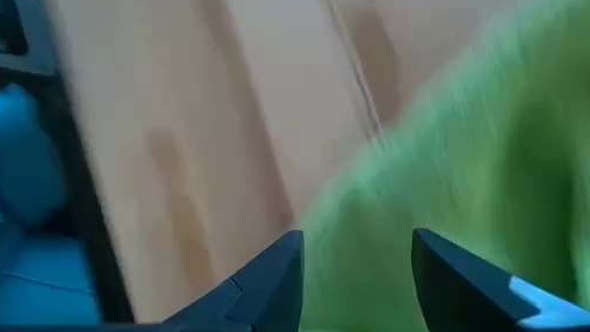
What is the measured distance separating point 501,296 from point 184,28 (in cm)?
16.2

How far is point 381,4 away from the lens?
13.8cm

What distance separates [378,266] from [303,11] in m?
0.102

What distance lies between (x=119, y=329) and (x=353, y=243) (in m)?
0.108

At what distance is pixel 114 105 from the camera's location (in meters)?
0.188

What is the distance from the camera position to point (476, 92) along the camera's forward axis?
12.2 centimetres

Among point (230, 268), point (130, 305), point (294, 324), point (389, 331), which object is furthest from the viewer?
point (130, 305)

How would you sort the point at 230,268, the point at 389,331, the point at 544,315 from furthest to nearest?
the point at 230,268
the point at 389,331
the point at 544,315

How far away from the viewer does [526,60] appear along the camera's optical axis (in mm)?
117

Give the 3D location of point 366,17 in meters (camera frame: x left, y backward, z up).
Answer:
(-0.027, -0.140, 0.055)

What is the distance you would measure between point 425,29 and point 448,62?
1.5 centimetres

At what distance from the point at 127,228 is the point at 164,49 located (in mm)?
85

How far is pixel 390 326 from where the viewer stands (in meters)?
0.132

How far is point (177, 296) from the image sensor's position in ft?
0.566

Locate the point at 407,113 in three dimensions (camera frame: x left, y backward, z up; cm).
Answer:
(-4.0, -13.2, 1.9)

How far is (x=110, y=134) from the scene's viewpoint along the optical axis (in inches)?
7.42

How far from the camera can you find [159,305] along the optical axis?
17.6 cm

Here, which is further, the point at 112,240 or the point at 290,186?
the point at 112,240

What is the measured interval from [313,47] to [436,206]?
0.076m

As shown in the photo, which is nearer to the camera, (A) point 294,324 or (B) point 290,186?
(A) point 294,324

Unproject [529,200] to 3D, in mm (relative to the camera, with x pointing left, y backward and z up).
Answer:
(-76, -116, -11)

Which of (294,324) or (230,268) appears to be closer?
(294,324)

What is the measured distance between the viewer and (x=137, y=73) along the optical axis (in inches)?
7.18
